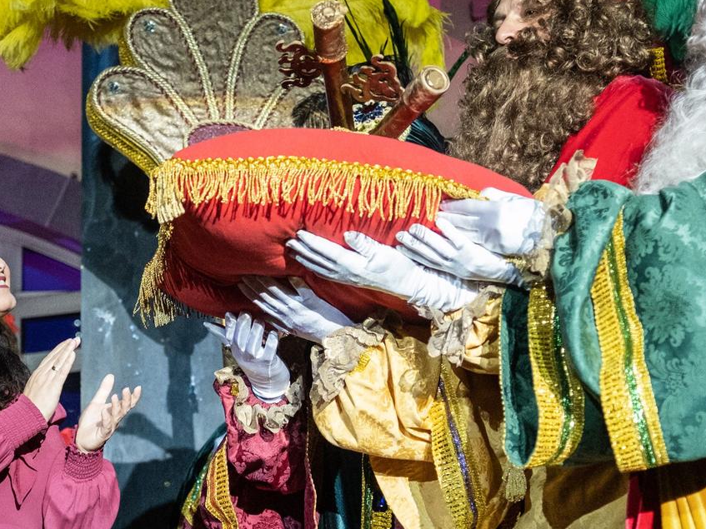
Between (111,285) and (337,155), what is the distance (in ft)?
6.38

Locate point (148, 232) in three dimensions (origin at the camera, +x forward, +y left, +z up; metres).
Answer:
(4.01, 0.58, 0.09)

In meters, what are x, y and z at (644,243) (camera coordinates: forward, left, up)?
(1.86, -0.38, 0.03)

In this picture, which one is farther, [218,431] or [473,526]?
[218,431]

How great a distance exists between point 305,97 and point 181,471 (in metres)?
1.07

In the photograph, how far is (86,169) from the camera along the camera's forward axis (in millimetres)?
4089

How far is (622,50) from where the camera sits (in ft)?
9.11

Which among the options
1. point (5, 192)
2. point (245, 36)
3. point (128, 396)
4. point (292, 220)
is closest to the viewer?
point (292, 220)

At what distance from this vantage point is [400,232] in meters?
2.13

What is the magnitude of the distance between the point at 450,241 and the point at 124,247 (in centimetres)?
208

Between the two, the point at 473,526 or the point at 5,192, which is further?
the point at 5,192

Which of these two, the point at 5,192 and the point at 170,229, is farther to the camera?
the point at 5,192

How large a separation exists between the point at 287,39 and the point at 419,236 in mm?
1738

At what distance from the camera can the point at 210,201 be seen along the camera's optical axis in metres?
2.15

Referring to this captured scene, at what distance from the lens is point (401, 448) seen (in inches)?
93.0

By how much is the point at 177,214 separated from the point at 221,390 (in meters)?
0.68

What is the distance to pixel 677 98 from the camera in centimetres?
238

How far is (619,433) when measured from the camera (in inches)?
71.5

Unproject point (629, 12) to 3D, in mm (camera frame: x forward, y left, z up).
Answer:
(2857, -556, 507)

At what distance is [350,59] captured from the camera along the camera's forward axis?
3690 mm

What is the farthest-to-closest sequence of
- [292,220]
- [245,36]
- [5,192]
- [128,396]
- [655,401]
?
[5,192] → [245,36] → [128,396] → [292,220] → [655,401]

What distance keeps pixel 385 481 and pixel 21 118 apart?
371cm

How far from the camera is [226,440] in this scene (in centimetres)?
281
